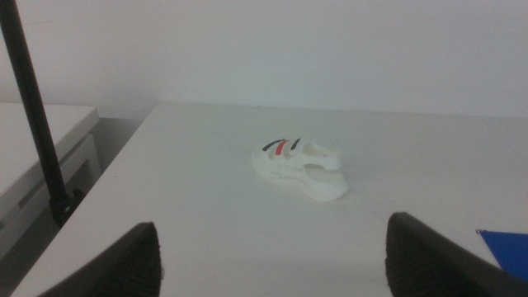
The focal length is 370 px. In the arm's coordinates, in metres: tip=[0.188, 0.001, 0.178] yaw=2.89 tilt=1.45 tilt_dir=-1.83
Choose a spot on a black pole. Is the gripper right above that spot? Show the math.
Black pole: at (37, 116)
Going straight down, the gripper lands: below the picture
Error right in the picture ~ -0.237 m
Error up in the picture ~ 0.280 m
Picture right, in the arm's axes = (cos(yaw), sin(yaw)) = (cos(2.89), sin(2.89)) = (-0.969, 0.249)
Picture up, in the arm's axes = (-sin(yaw), cos(yaw)) = (-0.249, -0.969)
Move = error right * picture right + error up * picture up = -0.237 * (-0.969, 0.249) + 0.280 * (-0.249, -0.969) = (0.160, -0.330) m
New position = tip + move = (0.188, 0.001) + (0.160, -0.330) = (0.348, -0.329) m
Distance to move = sqrt(0.160**2 + (-0.330)**2) = 0.367 m
Lined up (within 0.02 m)? 0.367 >= 0.02, so no
